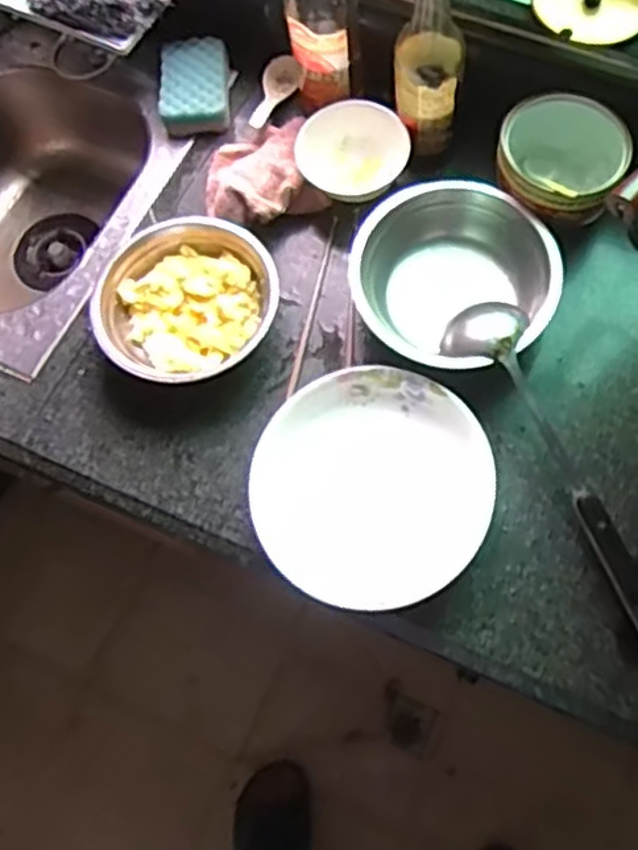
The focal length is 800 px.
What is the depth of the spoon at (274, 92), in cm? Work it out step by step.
Edges: (300, 66), (248, 123)
True size across the line of sight ≈ 8.7 cm
Size in the image = √((300 − 248)² + (123 − 66)²) = 77 px
Distance = focal length × true size / size in the image = 800 × 8.7 / 77 = 90.4 cm
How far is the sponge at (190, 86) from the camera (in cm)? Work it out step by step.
Edges: (193, 37), (193, 136)
True size across the line of sight ≈ 11.1 cm
Size in the image = 136 − 37 = 99 px
Distance = focal length × true size / size in the image = 800 × 11.1 / 99 = 89.7 cm
